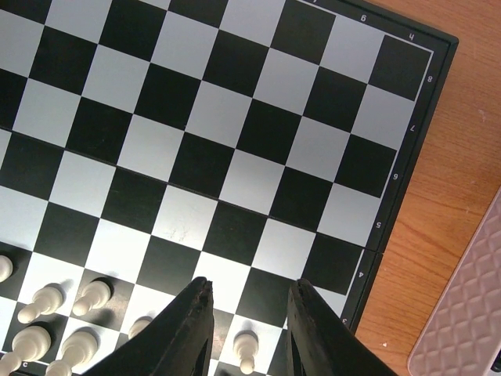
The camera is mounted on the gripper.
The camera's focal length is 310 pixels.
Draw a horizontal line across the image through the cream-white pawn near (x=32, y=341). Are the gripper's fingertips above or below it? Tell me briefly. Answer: The gripper's fingertips appear above the cream-white pawn near (x=32, y=341) in the image.
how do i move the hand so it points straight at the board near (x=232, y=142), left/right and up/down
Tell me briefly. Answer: About 1.4 centimetres left and 1.1 centimetres up.
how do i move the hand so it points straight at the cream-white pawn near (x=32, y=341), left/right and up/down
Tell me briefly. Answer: About 12.7 centimetres left and 8.6 centimetres down.
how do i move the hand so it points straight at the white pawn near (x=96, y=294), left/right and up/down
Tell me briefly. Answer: About 9.1 centimetres left and 6.3 centimetres down.
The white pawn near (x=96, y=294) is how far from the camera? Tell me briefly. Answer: Maybe 17.5 centimetres.
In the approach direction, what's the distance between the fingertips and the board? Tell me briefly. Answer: Roughly 10.4 centimetres ahead of the tips.
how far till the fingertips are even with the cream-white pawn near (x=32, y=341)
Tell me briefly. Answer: About 4.2 centimetres.
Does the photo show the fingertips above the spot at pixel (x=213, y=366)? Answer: Yes.
